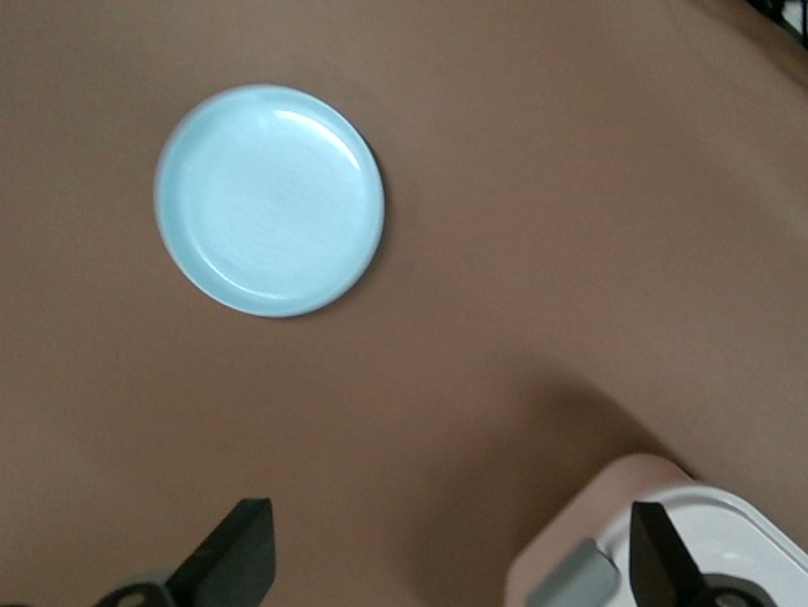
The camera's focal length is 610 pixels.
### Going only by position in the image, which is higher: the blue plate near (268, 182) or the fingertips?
The blue plate near (268, 182).

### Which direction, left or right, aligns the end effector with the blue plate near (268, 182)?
Left.

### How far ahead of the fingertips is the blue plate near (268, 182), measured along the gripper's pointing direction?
~35.3 centimetres.

